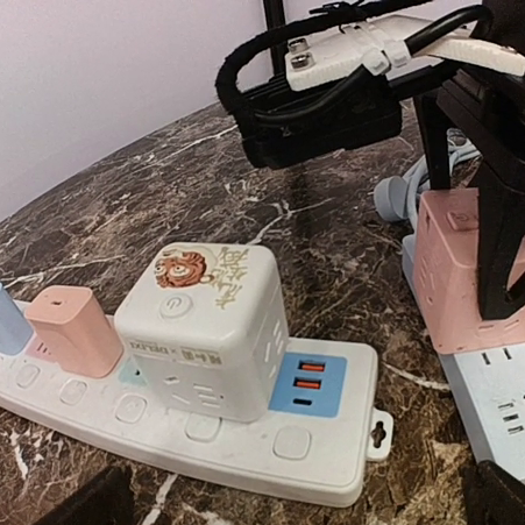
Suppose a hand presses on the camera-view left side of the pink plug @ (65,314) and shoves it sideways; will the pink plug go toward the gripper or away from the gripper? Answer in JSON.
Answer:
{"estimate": "toward the gripper"}
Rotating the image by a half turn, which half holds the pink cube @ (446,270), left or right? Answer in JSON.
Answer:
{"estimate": "left"}
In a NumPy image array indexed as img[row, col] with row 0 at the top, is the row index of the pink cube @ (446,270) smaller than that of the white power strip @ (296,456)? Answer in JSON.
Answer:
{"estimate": "yes"}
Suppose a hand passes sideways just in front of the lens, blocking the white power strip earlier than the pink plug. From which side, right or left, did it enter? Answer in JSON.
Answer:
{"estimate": "right"}
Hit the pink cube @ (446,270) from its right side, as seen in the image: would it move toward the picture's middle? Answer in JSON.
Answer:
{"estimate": "yes"}
